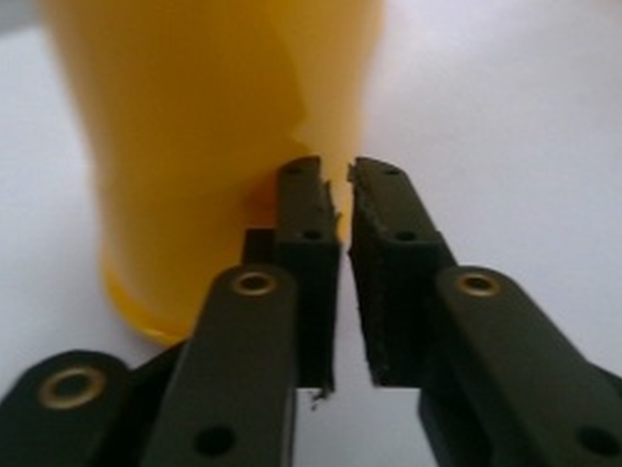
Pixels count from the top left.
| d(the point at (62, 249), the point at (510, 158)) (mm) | 155 |
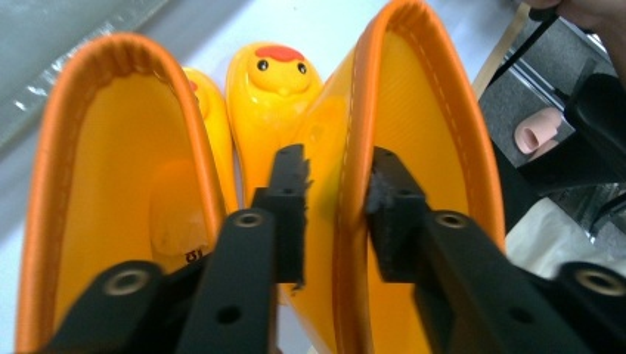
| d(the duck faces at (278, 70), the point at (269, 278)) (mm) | 200 |
